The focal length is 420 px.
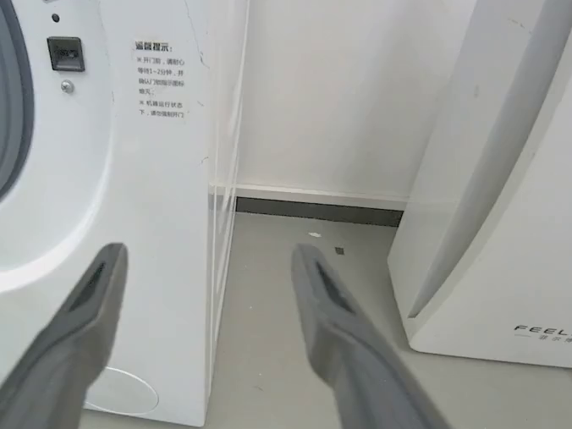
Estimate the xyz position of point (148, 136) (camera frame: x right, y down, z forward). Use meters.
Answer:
(-0.092, -0.053, 0.273)

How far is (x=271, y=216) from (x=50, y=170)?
0.668 m

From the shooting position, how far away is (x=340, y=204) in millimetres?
936

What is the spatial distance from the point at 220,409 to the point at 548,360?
19.47 inches

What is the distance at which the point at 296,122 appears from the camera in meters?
0.838

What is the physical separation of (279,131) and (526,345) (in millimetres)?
537

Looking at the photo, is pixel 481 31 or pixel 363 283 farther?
pixel 363 283

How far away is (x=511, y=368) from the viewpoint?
0.705m

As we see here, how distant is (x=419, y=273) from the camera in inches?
26.41

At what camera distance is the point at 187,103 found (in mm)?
262

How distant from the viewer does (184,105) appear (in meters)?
0.262

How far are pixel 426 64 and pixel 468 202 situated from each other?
1.052ft

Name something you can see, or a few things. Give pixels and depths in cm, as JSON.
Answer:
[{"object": "white slanted appliance", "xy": [550, 184], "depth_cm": 48.4}]

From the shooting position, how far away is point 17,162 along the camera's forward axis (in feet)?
1.005

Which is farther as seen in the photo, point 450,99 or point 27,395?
point 450,99

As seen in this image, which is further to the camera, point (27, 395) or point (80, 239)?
point (80, 239)

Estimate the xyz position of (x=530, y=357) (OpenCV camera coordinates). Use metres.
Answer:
(0.360, 0.214, 0.686)

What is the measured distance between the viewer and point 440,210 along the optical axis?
0.614 metres
